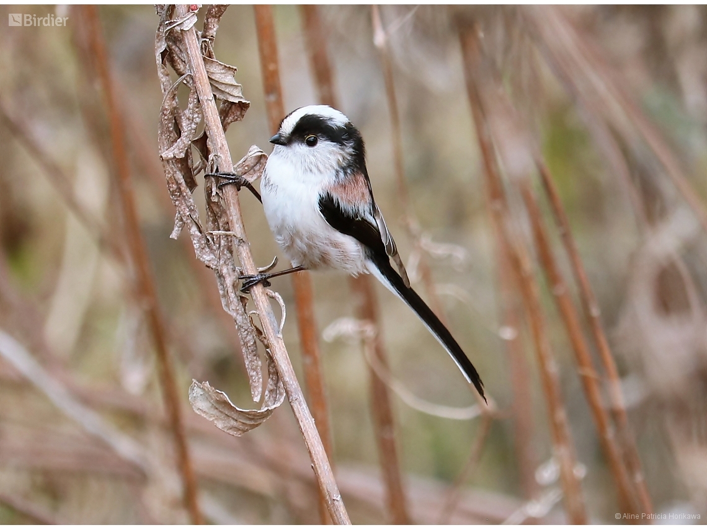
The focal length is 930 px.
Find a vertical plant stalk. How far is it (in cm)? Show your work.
Pixel: (257, 291)
Edges: (176, 8), (338, 524)
Apparent size = sqrt((338 - 176)^2 + (524 - 8)^2) = 541 px
Physical size ≈ 18.1 cm
Distance = focal length * physical size / apparent size = 930 * 18.1 / 541 = 31.1 cm
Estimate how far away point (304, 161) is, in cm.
37.8
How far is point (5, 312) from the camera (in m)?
0.527
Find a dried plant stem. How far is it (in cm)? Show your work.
Pixel: (142, 263)
Edges: (90, 5), (196, 521)
Apparent size = sqrt((196 - 90)^2 + (521 - 5)^2) = 527 px
Physical size ≈ 24.3 cm
Distance = focal length * physical size / apparent size = 930 * 24.3 / 527 = 42.9 cm
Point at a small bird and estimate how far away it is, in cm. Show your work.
Pixel: (337, 212)
Edges: (279, 128), (480, 395)
Apparent size = sqrt((480 - 279)^2 + (395 - 128)^2) = 334 px
Physical size ≈ 13.7 cm
Distance = focal length * physical size / apparent size = 930 * 13.7 / 334 = 38.1 cm
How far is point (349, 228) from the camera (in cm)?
38.8
